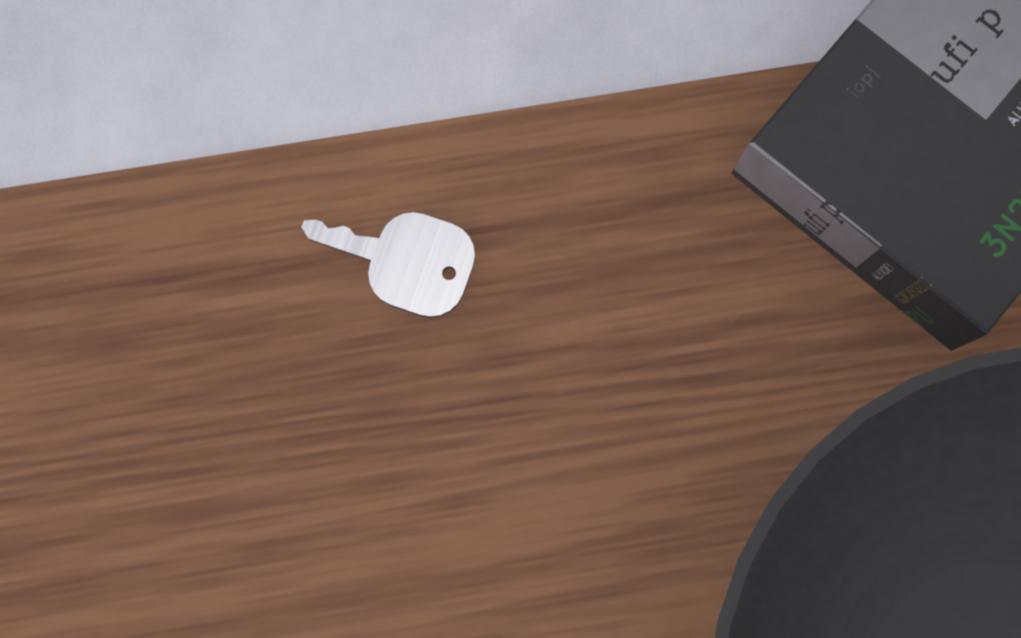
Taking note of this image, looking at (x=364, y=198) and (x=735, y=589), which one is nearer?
(x=735, y=589)

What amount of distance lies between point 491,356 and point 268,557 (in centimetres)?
8.0

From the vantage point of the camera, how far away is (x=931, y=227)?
34.1 centimetres

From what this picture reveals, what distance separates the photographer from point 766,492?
0.359m

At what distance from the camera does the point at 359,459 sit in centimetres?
36.0

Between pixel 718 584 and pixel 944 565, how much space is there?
0.059 m

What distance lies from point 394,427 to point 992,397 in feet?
0.500

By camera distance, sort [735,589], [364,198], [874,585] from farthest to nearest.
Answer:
1. [364,198]
2. [874,585]
3. [735,589]

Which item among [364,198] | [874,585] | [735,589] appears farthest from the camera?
[364,198]

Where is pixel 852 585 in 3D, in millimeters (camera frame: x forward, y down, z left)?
(348, 69, -88)

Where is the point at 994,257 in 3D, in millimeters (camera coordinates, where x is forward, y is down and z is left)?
(340, -15, -122)

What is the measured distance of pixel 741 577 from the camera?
0.295 meters

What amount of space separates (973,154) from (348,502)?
0.611 ft

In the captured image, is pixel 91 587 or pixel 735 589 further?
pixel 91 587

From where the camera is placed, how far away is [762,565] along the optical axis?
315mm

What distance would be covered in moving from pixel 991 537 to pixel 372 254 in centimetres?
18.0

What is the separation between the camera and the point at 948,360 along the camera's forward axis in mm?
365

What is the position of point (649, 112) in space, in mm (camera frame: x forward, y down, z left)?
(377, -58, -39)

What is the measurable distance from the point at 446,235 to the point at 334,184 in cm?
3.5

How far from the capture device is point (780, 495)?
0.298 metres

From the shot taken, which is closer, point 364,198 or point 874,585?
point 874,585

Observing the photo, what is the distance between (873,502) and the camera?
340 mm

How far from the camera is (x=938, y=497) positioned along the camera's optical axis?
0.346 meters
